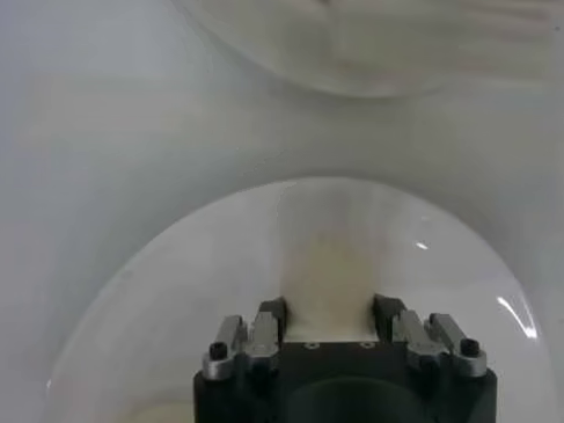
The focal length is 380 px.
Distance from camera to the spot at pixel x=93, y=52: does it exceed 13cm? yes
the depth at the spot at pixel x=352, y=278? about 23.4cm
Give me the range from the camera to the spot at pixel x=181, y=39. about 24.4cm
